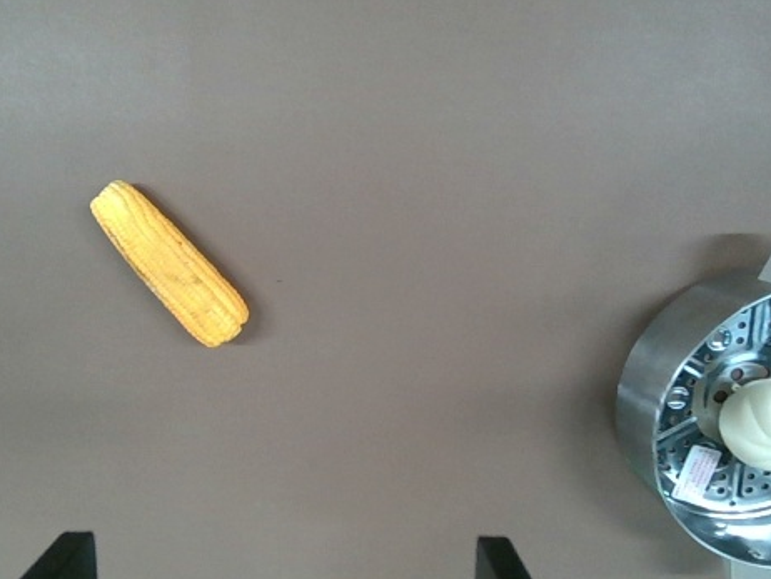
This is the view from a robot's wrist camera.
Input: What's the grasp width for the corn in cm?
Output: 4.9 centimetres
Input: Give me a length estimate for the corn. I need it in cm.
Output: 15.3 centimetres
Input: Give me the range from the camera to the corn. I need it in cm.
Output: 50.5 centimetres
